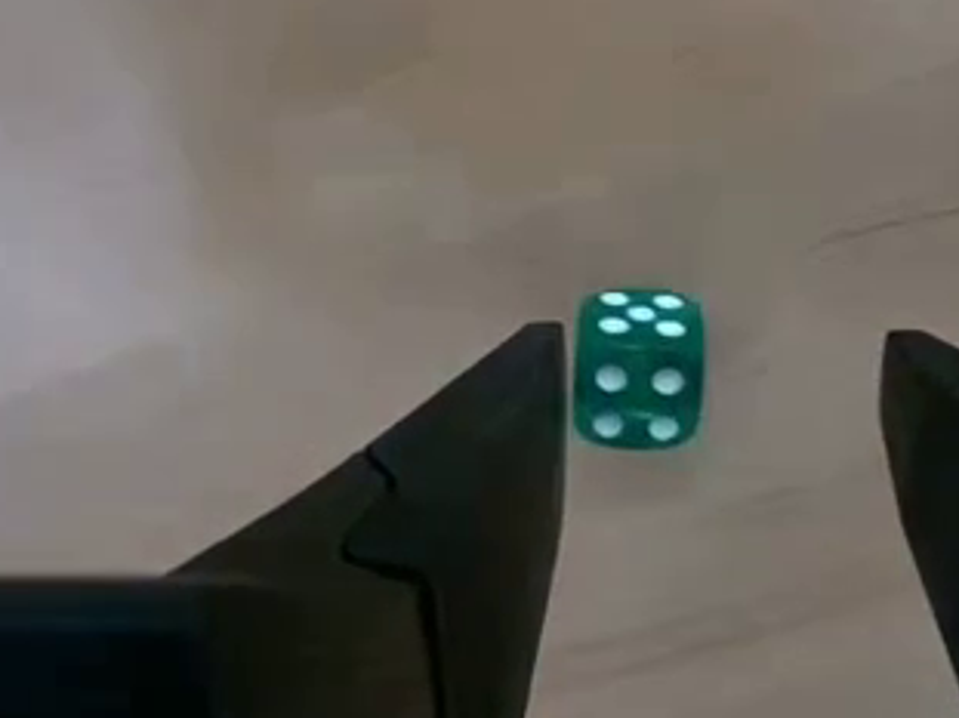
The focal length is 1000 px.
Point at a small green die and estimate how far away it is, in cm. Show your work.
Pixel: (639, 368)
Endpoints: (639, 291), (639, 451)
Size in the image = 451 − 291 = 160 px
True size ≈ 1.8 cm
Depth = focal length × true size / size in the image = 1000 × 1.8 / 160 = 11.2 cm
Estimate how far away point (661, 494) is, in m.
0.128
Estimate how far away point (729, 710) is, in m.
0.144
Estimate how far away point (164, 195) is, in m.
0.111
